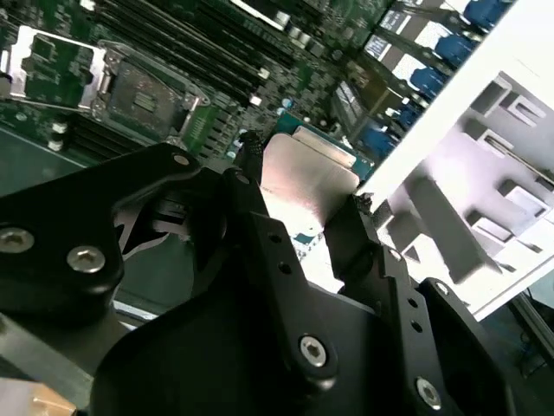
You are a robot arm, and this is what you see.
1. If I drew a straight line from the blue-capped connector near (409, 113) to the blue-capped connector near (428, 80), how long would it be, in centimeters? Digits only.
2
